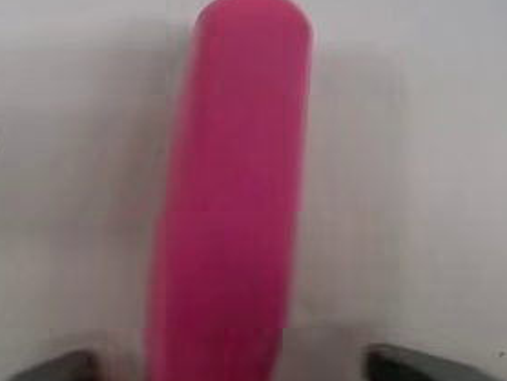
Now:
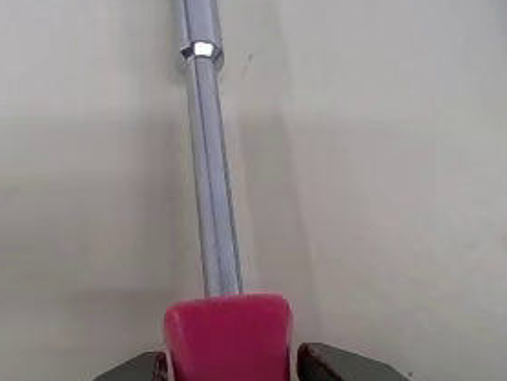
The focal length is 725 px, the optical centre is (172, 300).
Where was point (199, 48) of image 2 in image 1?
moved
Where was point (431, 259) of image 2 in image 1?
[484, 236]
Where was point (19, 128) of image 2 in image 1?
[57, 98]
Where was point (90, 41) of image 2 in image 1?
[124, 1]
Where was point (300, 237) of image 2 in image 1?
[352, 214]
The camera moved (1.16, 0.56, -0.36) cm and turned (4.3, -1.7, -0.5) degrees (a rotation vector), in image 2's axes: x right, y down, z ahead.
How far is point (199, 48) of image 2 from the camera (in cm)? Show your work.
In image 1: it moved, so can't triangulate
Depth ≈ 13.1 cm
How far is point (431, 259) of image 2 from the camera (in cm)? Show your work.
In image 1: (484, 236)
Lens distortion: small
Without the rotation = (484, 236) rotated by (-4.3, 1.7, 0.5) degrees = (509, 293)
Shift in x = 509 - 431 = 78 px
Pixels from centre = 509 - 172 = 337 px
Depth = (focal length * move right - pixels from centre * move ahead) / shift = (725 * 1.16 - 337 * (-0.36)) / 78 = (841 - (-121.32)) / 78 = 962.32 / 78 = 12.3 cm
